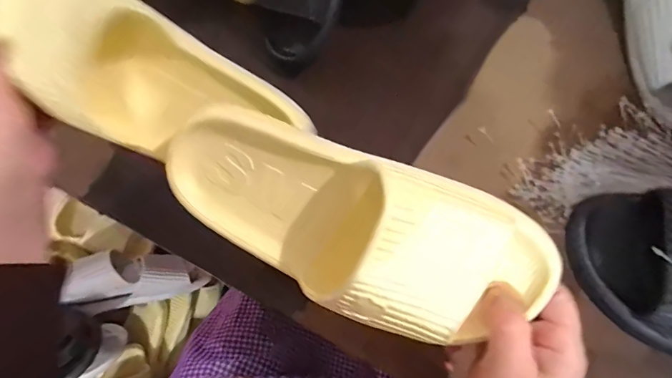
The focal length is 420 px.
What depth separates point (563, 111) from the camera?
43.2 cm

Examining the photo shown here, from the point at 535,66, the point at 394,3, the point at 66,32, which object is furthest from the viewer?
the point at 394,3

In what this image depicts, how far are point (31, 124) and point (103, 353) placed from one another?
55.8 centimetres

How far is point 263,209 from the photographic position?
0.285m

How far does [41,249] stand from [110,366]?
19.71 inches

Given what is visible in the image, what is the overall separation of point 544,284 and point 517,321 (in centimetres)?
2.8

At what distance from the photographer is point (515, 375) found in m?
0.240

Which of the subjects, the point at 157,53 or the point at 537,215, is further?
the point at 537,215

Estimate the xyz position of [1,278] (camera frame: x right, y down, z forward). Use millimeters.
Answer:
(-302, 81, 381)

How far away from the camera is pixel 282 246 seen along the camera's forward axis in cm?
28.3

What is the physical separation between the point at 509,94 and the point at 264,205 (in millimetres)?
300

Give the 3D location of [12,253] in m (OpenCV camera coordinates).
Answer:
(-0.236, 0.047, 0.308)

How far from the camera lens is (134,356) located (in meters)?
0.762

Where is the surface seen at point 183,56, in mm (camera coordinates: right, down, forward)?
(-111, -96, 306)

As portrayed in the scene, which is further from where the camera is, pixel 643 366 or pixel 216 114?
pixel 643 366

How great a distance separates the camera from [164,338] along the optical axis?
0.830 meters

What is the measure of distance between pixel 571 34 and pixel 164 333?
836 mm

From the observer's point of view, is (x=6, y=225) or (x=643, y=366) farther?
(x=643, y=366)

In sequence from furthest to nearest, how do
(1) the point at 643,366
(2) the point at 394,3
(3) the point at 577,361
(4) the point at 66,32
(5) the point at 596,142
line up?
1. (2) the point at 394,3
2. (5) the point at 596,142
3. (1) the point at 643,366
4. (4) the point at 66,32
5. (3) the point at 577,361

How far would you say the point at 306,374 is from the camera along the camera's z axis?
1.706 ft

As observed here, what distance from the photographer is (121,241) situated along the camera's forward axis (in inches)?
34.54

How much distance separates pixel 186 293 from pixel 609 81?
0.784 meters

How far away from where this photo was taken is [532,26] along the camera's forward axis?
47.6 cm
